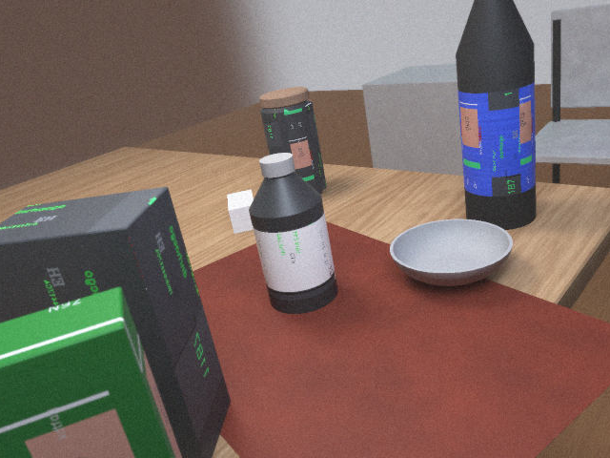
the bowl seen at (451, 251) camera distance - 55.4 centimetres
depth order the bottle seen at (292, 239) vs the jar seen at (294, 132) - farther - the jar
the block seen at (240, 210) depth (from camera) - 70.6 centimetres
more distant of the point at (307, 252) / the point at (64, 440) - the point at (307, 252)
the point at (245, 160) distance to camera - 104.5 centimetres
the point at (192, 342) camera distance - 35.2 centimetres
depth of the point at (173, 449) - 25.6 centimetres
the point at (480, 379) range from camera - 38.4 centimetres
